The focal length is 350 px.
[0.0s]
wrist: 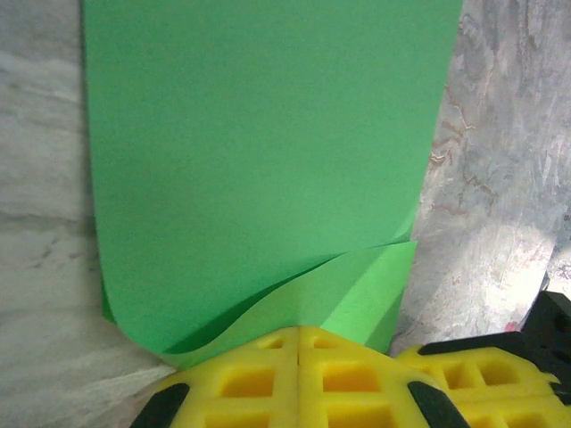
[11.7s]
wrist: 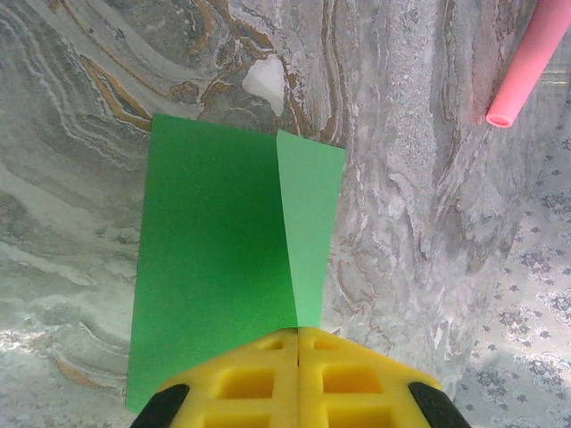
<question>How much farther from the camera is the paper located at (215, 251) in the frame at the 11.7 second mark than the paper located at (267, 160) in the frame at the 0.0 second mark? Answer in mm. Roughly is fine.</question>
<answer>41 millimetres.</answer>
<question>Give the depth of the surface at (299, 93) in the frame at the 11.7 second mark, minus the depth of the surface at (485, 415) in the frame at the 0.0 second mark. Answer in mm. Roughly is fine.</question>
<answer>43 millimetres.</answer>
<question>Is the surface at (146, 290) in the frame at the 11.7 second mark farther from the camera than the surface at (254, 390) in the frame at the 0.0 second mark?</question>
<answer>Yes.</answer>
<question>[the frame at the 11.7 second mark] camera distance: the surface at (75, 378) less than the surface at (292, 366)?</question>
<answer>No.</answer>
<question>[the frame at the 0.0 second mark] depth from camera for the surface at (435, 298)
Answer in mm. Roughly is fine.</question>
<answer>Roughly 171 millimetres.</answer>
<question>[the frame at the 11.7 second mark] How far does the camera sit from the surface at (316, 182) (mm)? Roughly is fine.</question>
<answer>Roughly 157 millimetres.</answer>
